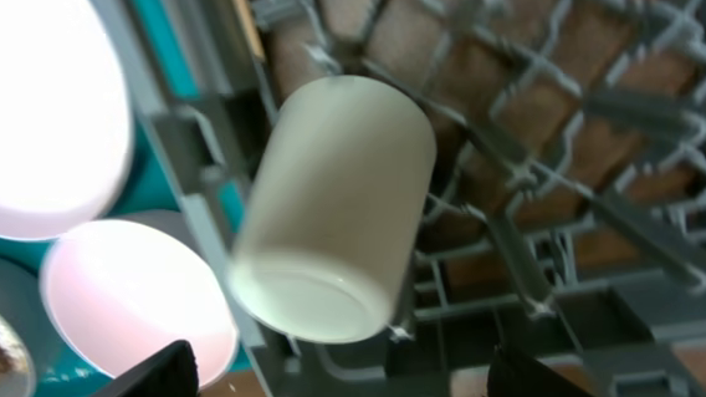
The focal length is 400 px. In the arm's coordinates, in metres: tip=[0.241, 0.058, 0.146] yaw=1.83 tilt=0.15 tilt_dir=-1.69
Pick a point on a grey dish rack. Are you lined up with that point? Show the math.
Grey dish rack: pixel (362, 391)
Where the gripper would land: (354, 296)
Error right in the image ≈ 0.001 m
Error up in the image ≈ -0.080 m
Image right, in the arm's axes = (cos(yaw), sin(yaw)) = (cos(1.83), sin(1.83)) = (-0.256, 0.967)
Image up, in the arm's axes = (-sin(yaw), cos(yaw)) = (-0.967, -0.256)
Move = error right * image right + error up * image up = 0.001 * (-0.256, 0.967) + (-0.080) * (-0.967, -0.256) = (0.077, 0.021) m
Goal = tip + move = (0.241, 0.058) + (0.077, 0.021) = (0.318, 0.079) m
Length of the move = sqrt(0.077^2 + 0.021^2) = 0.080 m
Lined up (within 0.02 m)? 0.080 >= 0.02, so no
